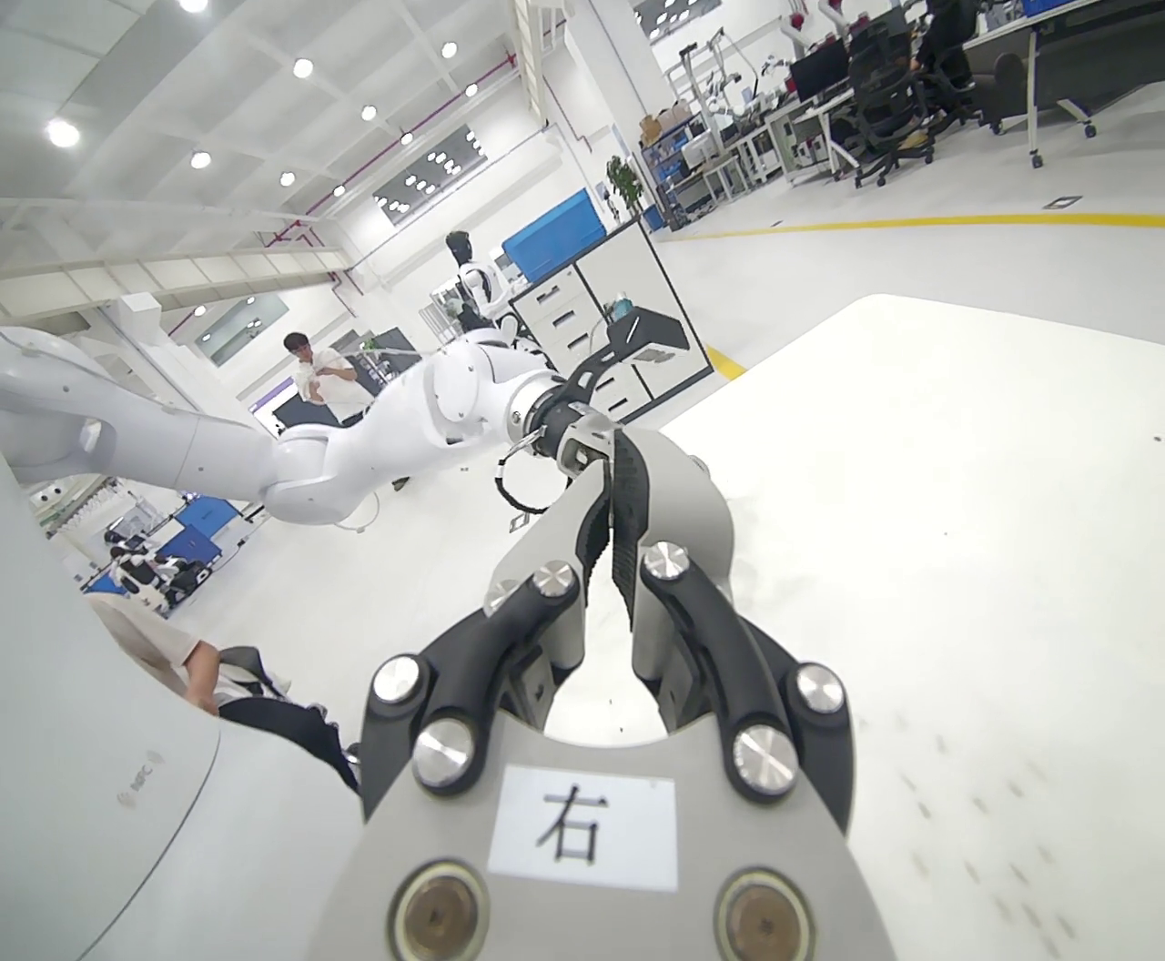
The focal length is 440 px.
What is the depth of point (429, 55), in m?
4.703
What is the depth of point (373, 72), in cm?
449.7
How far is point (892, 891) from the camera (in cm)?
17.8
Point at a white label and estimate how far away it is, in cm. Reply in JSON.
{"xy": [564, 825], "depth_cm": 5.1}
